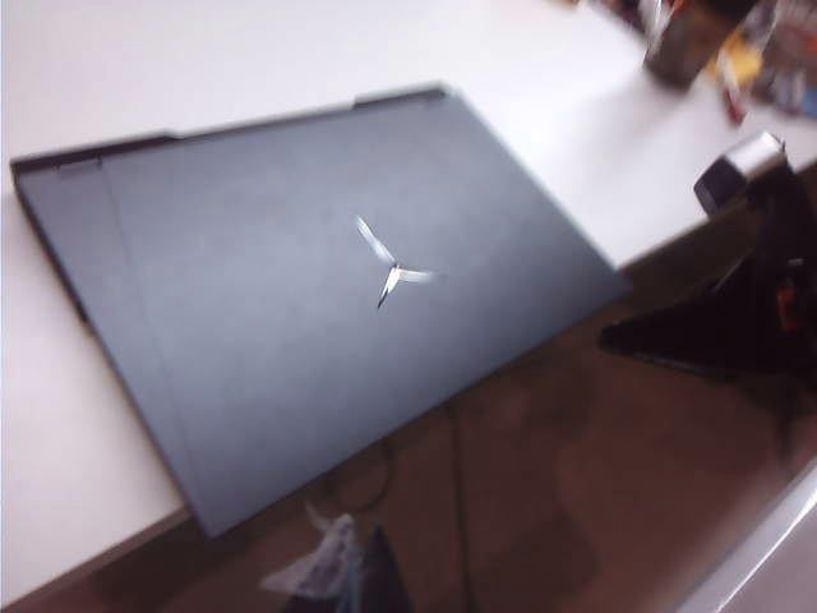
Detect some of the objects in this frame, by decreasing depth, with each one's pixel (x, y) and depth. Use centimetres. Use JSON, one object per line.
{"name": "yellow object", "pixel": [746, 59], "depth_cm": 80.7}
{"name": "red marker", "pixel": [732, 93], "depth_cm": 76.1}
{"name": "dark gray laptop", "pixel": [273, 300], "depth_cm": 35.9}

